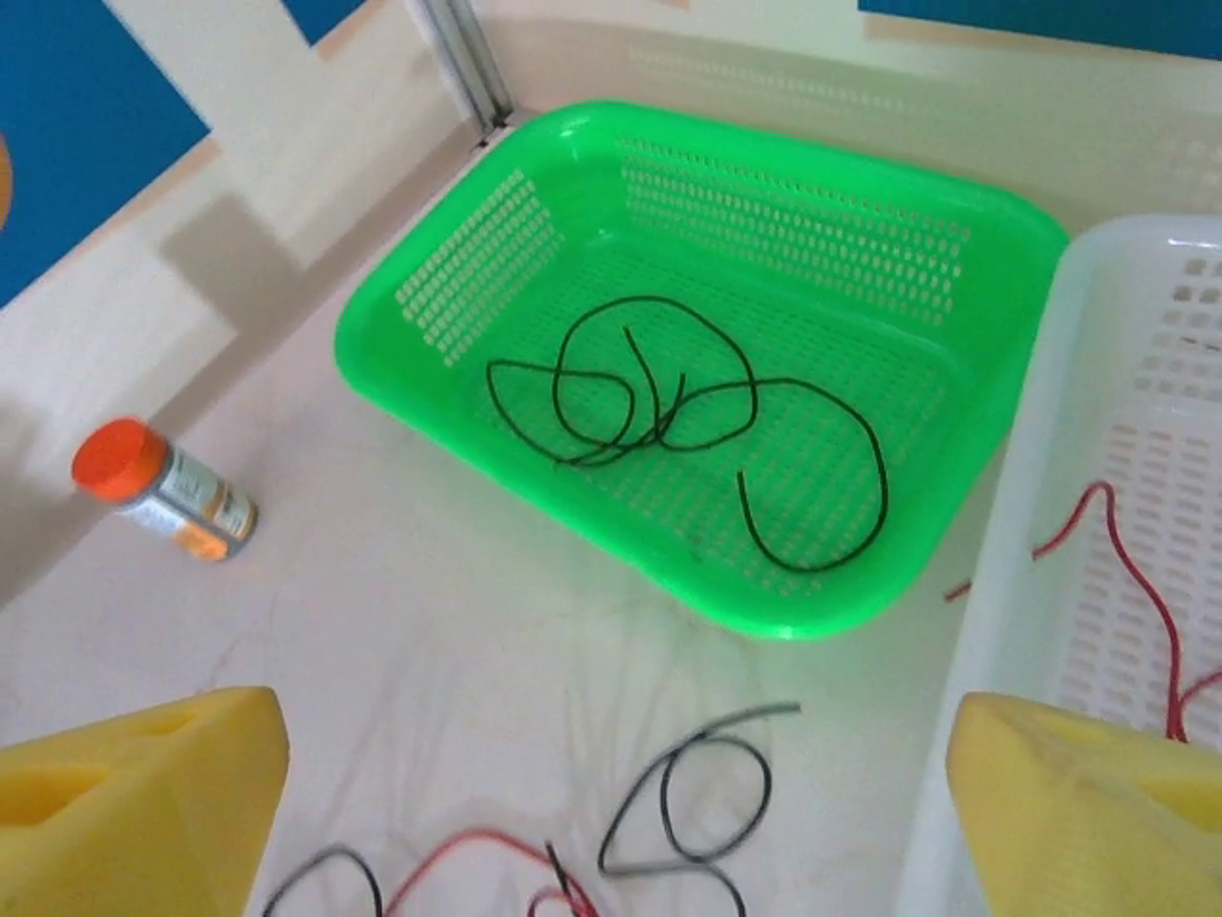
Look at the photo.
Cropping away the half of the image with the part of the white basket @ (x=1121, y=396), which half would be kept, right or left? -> left
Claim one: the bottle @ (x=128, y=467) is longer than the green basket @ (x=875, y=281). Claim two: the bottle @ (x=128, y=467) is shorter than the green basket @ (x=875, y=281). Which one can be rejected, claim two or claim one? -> claim one
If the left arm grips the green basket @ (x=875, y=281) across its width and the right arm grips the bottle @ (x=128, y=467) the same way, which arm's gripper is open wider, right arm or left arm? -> left arm
